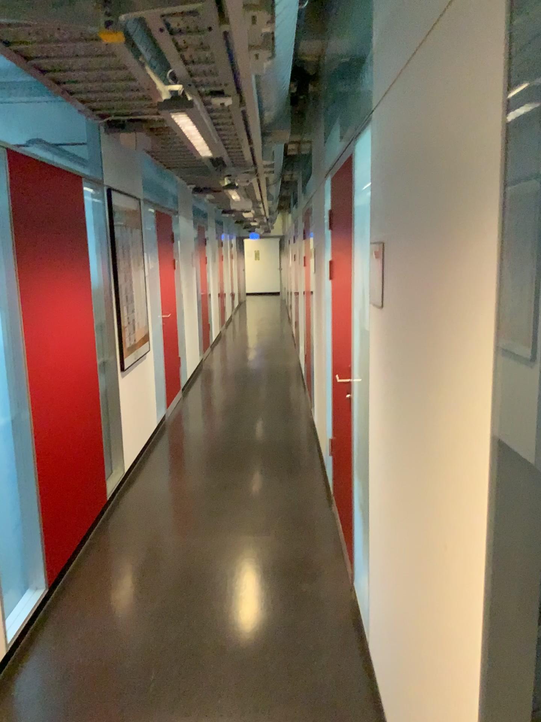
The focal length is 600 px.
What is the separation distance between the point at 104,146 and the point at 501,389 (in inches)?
151

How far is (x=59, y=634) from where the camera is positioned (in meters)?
2.67

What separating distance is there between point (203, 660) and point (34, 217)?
7.01ft

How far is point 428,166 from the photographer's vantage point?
1.33 metres

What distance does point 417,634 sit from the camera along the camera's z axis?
5.04 ft

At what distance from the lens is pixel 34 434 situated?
2.85m

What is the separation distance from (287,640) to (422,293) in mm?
1858

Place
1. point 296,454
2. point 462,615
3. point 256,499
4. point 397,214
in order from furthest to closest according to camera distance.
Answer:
point 296,454 → point 256,499 → point 397,214 → point 462,615

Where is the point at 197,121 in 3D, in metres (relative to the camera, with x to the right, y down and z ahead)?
(-0.35, -1.11, 2.86)

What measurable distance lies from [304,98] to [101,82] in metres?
2.17

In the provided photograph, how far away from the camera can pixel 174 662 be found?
2484 mm

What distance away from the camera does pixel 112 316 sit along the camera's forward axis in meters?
4.27

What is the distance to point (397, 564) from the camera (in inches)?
69.8

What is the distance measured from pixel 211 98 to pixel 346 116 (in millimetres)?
1252

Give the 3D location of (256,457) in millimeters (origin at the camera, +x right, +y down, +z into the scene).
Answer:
(-105, 844, 4863)

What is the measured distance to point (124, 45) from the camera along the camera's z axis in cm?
191

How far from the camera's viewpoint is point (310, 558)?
3.30 metres

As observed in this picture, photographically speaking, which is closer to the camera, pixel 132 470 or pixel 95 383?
pixel 95 383

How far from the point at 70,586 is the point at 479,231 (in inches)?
112

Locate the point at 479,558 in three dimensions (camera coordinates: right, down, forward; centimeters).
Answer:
(36, 35, 102)

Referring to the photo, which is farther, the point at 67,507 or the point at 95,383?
the point at 95,383

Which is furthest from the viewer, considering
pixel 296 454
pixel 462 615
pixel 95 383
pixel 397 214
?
pixel 296 454

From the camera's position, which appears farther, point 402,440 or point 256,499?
point 256,499
